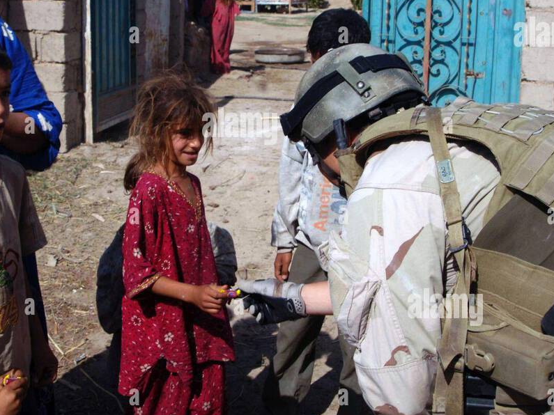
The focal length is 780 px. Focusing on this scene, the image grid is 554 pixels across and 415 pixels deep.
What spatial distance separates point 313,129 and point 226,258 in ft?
4.47

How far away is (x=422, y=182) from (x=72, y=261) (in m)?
3.95

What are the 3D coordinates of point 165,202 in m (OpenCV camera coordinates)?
(-0.40, -0.02, 2.74)

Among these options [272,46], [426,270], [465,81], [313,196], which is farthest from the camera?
[272,46]

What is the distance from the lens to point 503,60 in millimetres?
6651

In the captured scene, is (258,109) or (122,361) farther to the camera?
(258,109)

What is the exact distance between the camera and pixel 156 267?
272cm

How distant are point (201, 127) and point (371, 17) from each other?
4.32 meters

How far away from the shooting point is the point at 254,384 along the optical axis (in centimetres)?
391

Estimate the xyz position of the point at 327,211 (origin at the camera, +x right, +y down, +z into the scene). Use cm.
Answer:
(21, 1, 319)

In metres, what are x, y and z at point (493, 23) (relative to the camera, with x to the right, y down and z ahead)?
(1.84, -1.57, 6.61)

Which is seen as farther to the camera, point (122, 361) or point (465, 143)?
point (122, 361)

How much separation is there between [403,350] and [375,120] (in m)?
0.55

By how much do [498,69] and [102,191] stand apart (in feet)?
11.6

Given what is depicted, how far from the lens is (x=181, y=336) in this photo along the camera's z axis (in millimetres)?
2748

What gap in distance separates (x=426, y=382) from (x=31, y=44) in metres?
6.42

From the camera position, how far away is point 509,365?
5.60ft

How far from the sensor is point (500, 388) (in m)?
1.83

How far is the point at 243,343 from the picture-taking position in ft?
14.1

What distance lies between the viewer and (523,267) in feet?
5.69

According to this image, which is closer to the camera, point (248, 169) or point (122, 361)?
point (122, 361)

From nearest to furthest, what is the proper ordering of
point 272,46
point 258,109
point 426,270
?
1. point 426,270
2. point 258,109
3. point 272,46

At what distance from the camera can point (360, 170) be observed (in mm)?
1848
